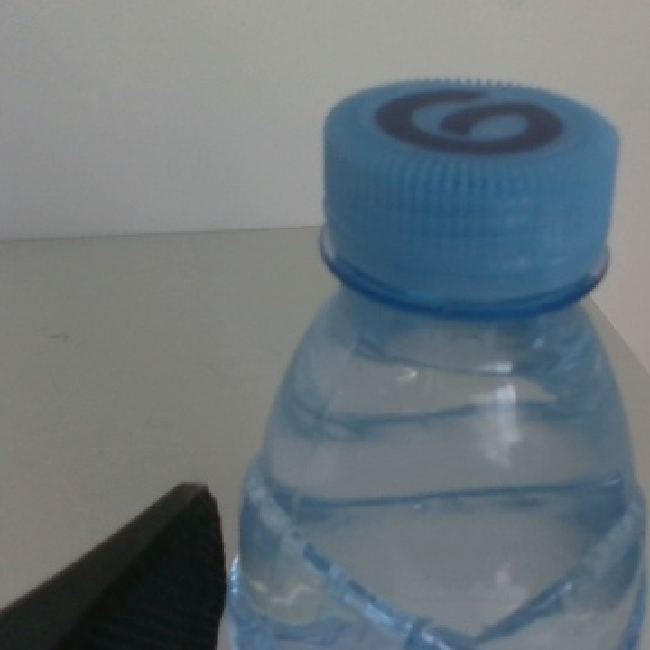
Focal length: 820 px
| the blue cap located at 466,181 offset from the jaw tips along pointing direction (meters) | 0.298 |
